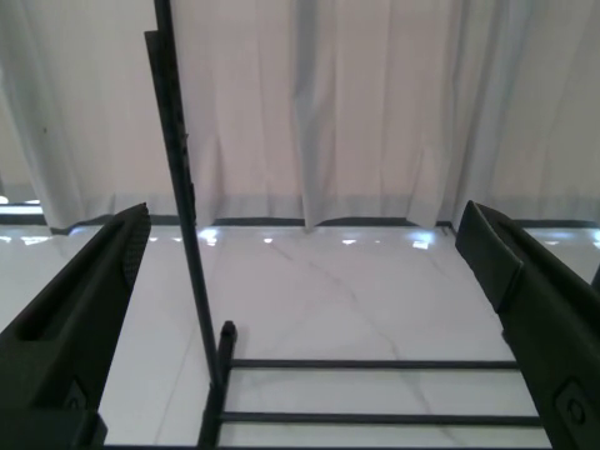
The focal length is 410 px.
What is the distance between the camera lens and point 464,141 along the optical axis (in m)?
1.335

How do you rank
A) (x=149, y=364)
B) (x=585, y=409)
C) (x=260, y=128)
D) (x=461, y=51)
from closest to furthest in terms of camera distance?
(x=585, y=409), (x=149, y=364), (x=461, y=51), (x=260, y=128)

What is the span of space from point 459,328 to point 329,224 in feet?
1.948

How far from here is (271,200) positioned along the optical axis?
150.3 centimetres

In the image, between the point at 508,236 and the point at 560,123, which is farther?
the point at 560,123

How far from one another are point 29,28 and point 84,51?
163 mm

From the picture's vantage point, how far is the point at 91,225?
1502 mm

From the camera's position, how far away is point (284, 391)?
90.1cm

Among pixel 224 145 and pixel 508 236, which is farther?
pixel 224 145

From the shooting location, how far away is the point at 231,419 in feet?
2.721

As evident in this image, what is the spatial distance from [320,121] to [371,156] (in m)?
0.223

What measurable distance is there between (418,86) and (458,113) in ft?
0.491

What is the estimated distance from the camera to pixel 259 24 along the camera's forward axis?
3.985 ft

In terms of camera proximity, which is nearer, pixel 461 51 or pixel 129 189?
pixel 461 51

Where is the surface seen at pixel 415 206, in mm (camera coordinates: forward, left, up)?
(1463, -407, 63)

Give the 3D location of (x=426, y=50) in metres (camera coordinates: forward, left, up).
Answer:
(1.257, -0.385, 0.531)

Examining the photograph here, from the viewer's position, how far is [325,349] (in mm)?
1012

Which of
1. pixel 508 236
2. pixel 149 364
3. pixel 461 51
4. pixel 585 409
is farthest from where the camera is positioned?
pixel 461 51

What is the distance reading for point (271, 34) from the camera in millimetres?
1229

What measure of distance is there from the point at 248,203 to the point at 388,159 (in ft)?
1.726

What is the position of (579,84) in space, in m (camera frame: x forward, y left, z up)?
(1.292, -0.855, 0.432)

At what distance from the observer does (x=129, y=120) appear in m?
1.348

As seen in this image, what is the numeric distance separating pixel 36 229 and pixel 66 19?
769 mm
